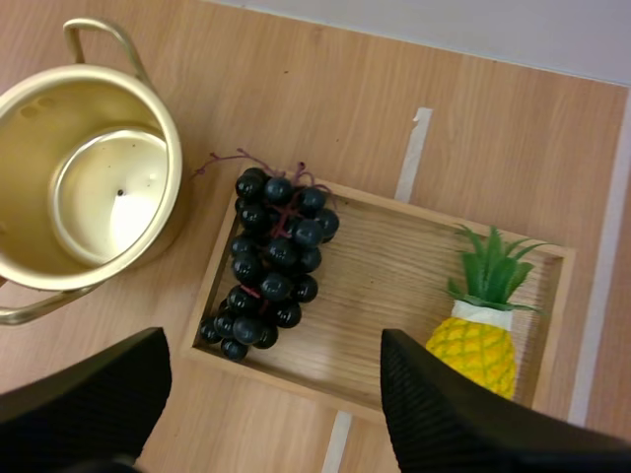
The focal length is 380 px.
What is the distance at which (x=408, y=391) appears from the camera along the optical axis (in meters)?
0.090

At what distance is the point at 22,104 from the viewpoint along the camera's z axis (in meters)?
0.283

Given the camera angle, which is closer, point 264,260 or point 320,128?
point 264,260

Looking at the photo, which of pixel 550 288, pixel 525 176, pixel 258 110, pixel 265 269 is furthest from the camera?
pixel 258 110

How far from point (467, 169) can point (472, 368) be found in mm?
164

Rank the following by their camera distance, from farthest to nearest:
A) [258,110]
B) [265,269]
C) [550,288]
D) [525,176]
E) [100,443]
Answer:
1. [258,110]
2. [525,176]
3. [550,288]
4. [265,269]
5. [100,443]

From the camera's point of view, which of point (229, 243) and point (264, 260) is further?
point (229, 243)

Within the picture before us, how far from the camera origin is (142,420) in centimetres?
10.0

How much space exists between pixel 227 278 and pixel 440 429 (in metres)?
0.260

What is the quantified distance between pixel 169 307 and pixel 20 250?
0.116m

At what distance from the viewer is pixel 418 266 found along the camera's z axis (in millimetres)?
301

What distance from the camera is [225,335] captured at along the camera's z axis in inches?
10.63

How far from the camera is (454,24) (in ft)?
1.080

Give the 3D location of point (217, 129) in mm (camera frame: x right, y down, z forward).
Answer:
(-90, -100, 343)

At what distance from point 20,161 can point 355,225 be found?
274 millimetres

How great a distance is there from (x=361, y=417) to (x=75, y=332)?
0.249m

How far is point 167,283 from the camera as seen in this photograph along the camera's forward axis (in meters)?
0.325

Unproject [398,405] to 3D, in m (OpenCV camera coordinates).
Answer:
(0.021, 0.042, 0.097)

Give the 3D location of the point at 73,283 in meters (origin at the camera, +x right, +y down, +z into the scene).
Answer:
(-0.164, 0.029, 0.255)

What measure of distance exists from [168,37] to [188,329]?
0.273 meters

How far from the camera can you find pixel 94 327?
0.324 m

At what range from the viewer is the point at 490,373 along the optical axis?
0.232 meters

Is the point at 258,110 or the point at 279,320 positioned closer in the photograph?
the point at 279,320
